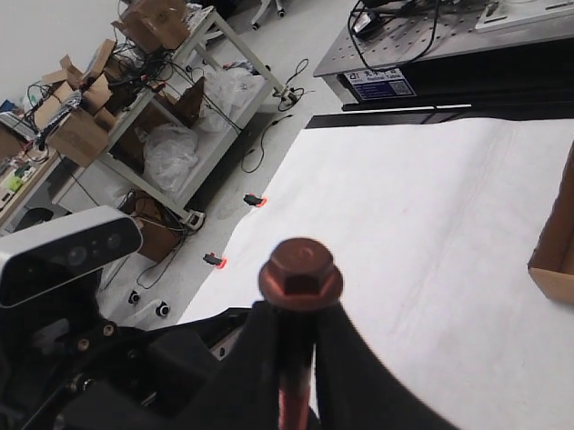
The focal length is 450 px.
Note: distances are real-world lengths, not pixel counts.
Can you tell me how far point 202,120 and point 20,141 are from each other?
4.721ft

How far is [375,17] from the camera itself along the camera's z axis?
72.1 cm

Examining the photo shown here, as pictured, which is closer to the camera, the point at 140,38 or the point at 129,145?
the point at 140,38

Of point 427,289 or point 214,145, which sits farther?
point 214,145

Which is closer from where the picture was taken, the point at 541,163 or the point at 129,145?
the point at 541,163

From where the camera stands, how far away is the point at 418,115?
0.64 m

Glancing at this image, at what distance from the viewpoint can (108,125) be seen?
215.6 cm

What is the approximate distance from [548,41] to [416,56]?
177 mm

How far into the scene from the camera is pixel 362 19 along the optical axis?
28.95 inches

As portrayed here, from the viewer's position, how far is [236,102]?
2514mm

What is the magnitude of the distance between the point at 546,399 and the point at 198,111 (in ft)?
8.53

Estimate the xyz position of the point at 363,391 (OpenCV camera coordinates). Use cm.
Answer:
(1.3, 3.0, 7.7)

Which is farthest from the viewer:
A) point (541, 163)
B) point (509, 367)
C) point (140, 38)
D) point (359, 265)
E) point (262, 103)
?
point (262, 103)

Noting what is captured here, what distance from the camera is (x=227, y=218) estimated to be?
2.31 metres

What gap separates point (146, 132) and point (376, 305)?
258.0 cm

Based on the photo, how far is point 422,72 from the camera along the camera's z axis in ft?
2.09

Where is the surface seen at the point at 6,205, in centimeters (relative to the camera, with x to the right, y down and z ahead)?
(-150.6, -5.1, 241.9)

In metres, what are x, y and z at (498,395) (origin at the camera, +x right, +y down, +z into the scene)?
(0.171, 0.146, 0.367)

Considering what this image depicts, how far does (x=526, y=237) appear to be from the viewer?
422 millimetres

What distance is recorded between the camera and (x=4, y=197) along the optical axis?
2.58 metres

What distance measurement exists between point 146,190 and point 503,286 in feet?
7.06

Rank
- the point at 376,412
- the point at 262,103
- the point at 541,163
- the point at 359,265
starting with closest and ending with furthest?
the point at 376,412
the point at 541,163
the point at 359,265
the point at 262,103

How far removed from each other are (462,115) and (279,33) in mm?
3023
